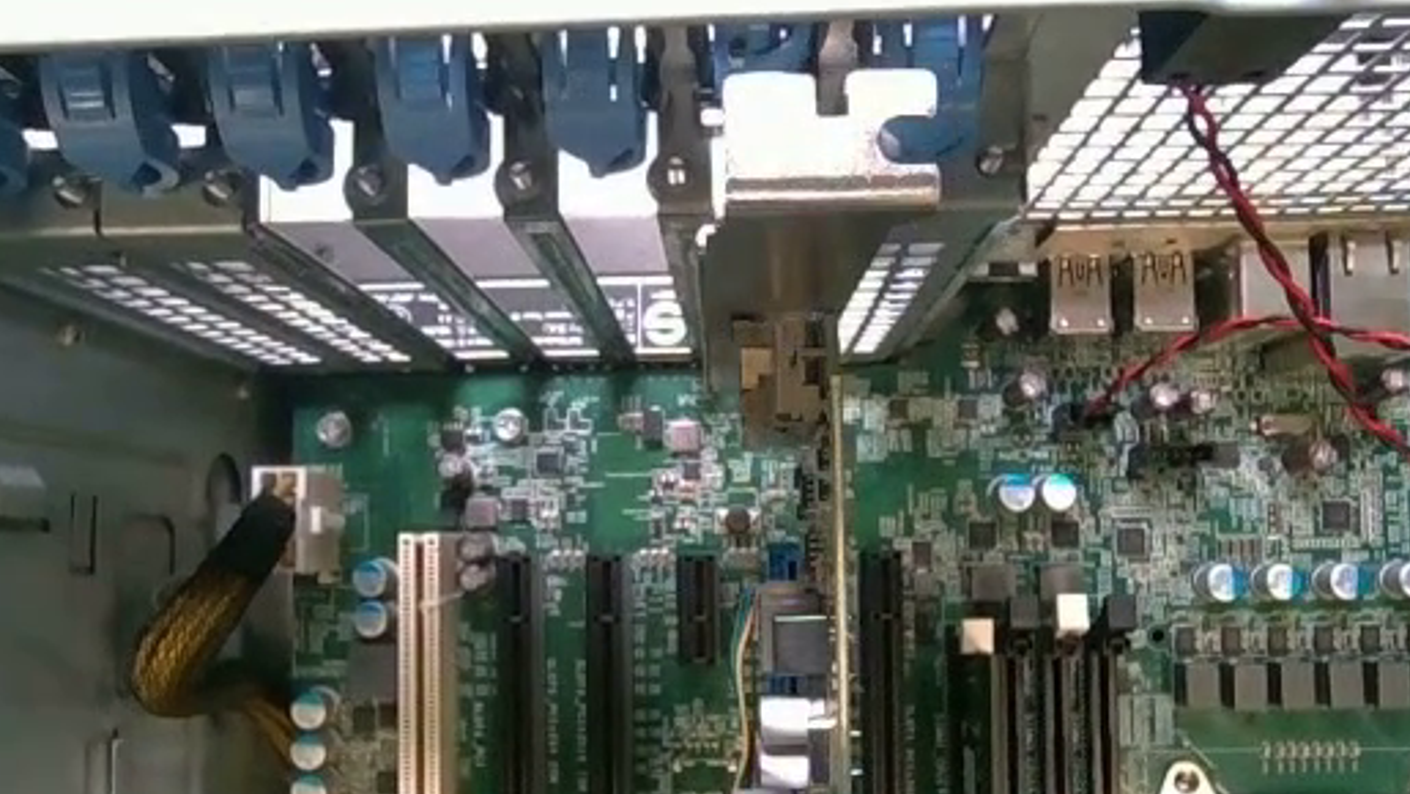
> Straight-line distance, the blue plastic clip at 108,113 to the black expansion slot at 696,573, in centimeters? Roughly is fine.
15
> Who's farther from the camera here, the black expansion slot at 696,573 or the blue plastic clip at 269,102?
black expansion slot
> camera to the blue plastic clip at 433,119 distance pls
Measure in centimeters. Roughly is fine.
13
